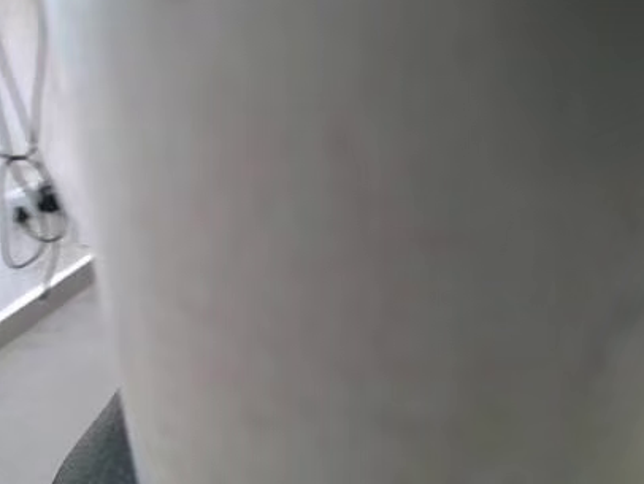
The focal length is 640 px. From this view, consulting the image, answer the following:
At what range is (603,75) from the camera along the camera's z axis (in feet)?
0.14

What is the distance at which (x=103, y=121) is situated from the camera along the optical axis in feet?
0.17

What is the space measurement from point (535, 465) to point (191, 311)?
0.03 m

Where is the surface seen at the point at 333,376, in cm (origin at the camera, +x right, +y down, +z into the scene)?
(0.1, 1.1, 5.2)

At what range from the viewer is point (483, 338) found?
0.164ft

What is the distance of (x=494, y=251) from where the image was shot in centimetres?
4.8

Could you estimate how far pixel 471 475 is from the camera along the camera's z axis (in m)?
0.05

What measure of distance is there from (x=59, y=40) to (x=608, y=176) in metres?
0.04

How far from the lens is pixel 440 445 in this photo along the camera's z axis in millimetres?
53

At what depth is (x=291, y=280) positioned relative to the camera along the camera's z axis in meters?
0.05

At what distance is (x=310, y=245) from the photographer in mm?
49

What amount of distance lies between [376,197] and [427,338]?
0.01 meters

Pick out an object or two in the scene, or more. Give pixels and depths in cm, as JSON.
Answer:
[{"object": "leg", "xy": [419, 242], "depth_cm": 4.8}]

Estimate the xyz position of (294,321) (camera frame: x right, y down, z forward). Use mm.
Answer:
(-2, 6, 51)
